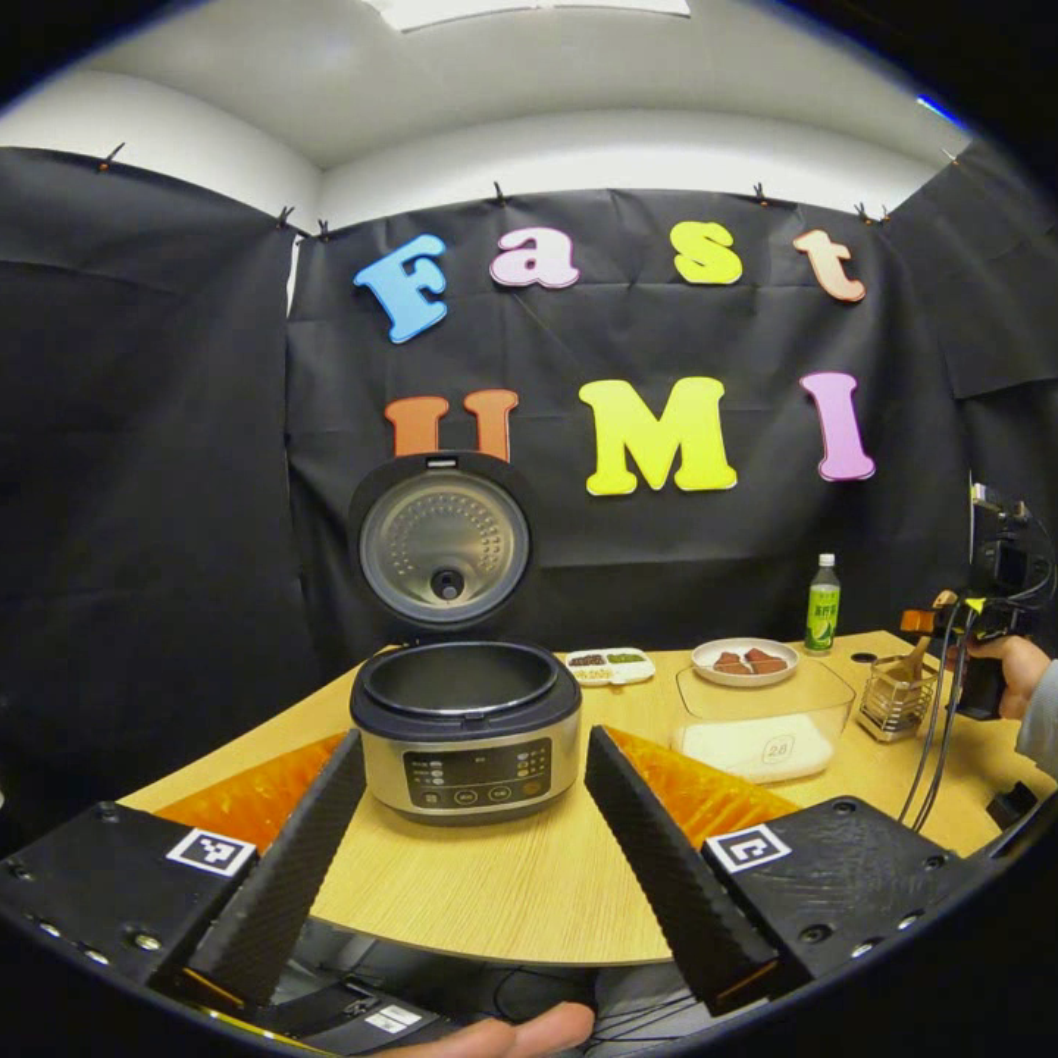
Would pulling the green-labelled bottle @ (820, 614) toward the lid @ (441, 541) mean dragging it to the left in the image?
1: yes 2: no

1

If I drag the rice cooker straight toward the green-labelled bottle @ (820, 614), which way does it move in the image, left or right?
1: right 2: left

1

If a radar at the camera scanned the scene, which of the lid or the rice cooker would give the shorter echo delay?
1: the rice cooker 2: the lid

1

